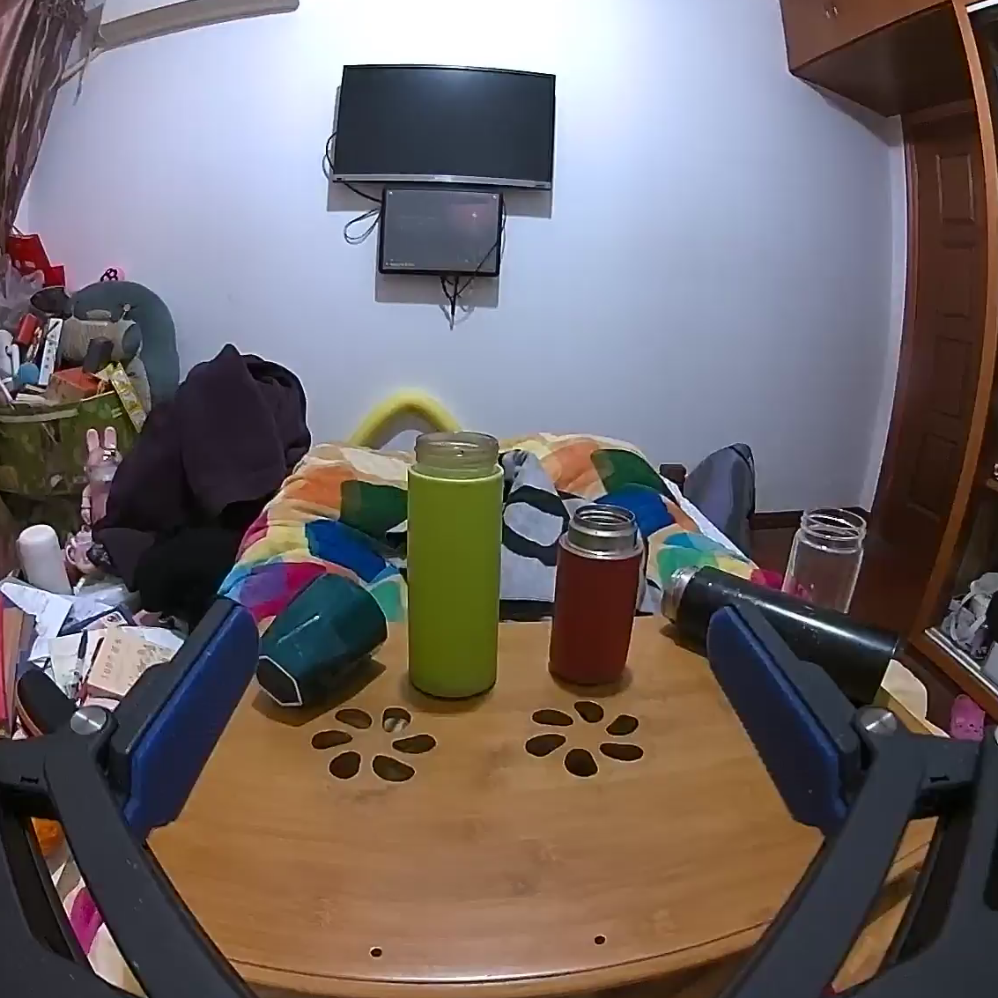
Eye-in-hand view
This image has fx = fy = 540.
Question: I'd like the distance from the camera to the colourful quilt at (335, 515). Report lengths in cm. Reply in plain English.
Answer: Seen from the camera, the colourful quilt at (335, 515) lies at a depth of 87.7cm.

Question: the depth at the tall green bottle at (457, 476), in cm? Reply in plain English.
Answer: The range from the camera to the tall green bottle at (457, 476) is 33.3cm.

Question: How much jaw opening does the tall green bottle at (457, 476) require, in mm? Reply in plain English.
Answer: A grasp on the tall green bottle at (457, 476) requires a jaw opening of about 61mm.

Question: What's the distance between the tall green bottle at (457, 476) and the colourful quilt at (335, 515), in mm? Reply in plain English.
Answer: The vector from the tall green bottle at (457, 476) to the colourful quilt at (335, 515) has a length of 600mm.

